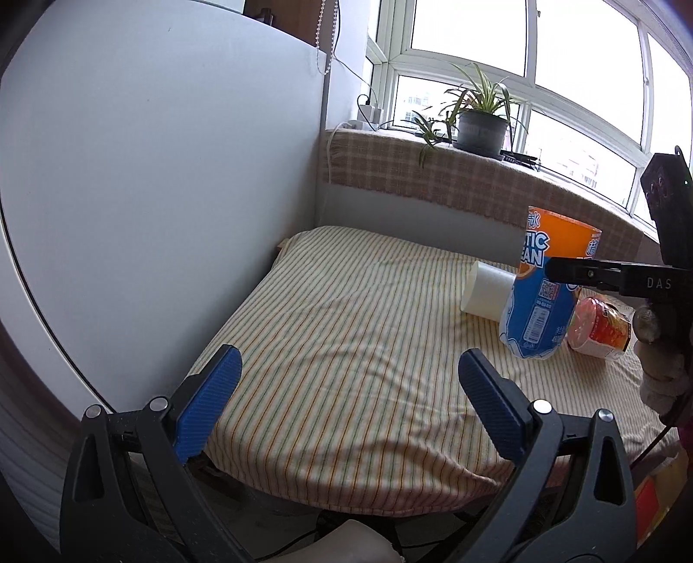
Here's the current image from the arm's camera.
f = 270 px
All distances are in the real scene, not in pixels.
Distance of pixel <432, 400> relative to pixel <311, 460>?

127 mm

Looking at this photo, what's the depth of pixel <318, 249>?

455 mm

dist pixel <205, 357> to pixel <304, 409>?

122 mm

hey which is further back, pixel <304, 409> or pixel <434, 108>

pixel <434, 108>

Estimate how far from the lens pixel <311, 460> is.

173 mm

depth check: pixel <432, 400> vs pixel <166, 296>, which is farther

pixel <166, 296>

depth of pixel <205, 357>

246 mm

